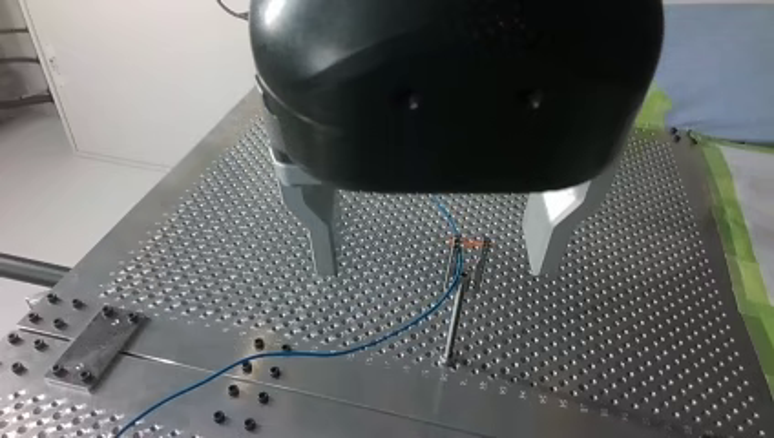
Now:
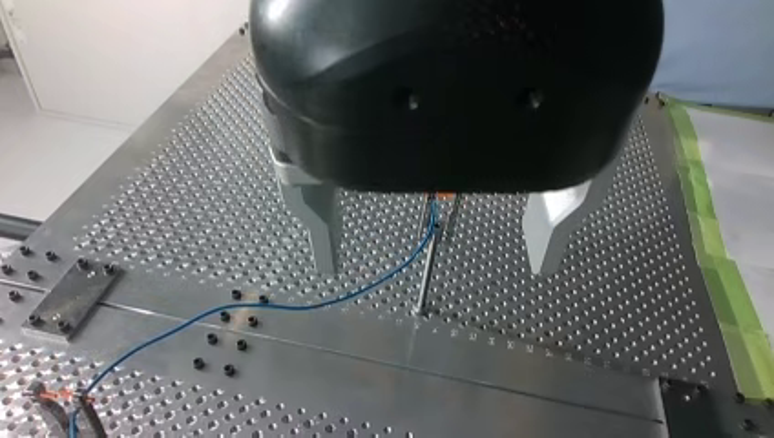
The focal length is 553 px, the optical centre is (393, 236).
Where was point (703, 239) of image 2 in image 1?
[744, 285]
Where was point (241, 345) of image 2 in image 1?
[263, 398]
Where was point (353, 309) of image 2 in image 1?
[377, 359]
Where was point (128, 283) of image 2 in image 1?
[152, 332]
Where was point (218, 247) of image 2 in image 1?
[242, 294]
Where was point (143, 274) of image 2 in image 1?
[167, 322]
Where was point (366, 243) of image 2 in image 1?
[390, 289]
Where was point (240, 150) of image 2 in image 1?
[266, 195]
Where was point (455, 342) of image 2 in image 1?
[484, 395]
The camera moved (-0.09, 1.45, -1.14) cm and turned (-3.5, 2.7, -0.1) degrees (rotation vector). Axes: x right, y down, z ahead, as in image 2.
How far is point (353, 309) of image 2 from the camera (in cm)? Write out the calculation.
In image 1: (377, 359)
Lens distortion: small
With the camera's turn undone = (377, 359) rotated by (3.5, -2.7, 0.1) degrees = (351, 324)
Shift in y = 324 - 309 = 15 px
Pixels from centre = 324 - 236 = 88 px
Depth = (focal length * move down - pixels from centre * move ahead) / shift = (553 * 1.45 - 88 * (-1.14)) / 15 = (801.85 - (-100.32)) / 15 = 902.17 / 15 = 60.1 cm
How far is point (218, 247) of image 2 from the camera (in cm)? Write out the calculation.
In image 1: (242, 294)
Lens distortion: small
With the camera's turn undone = (242, 294) rotated by (3.5, -2.7, 0.1) degrees = (214, 260)
Shift in y = 260 - 247 = 13 px
Pixels from centre = 260 - 236 = 24 px
Depth = (focal length * move down - pixels from centre * move ahead) / shift = (553 * 1.45 - 24 * (-1.14)) / 13 = (801.85 - (-27.36)) / 13 = 829.21 / 13 = 63.8 cm
